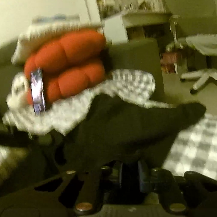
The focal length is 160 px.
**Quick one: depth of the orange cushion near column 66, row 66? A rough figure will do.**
Its depth is about 56 centimetres.

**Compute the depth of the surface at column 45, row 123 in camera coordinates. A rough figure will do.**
40 centimetres.

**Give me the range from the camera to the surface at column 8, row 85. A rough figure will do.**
73 centimetres from the camera.

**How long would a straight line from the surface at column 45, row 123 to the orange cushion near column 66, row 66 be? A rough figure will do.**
My estimate is 25 centimetres.

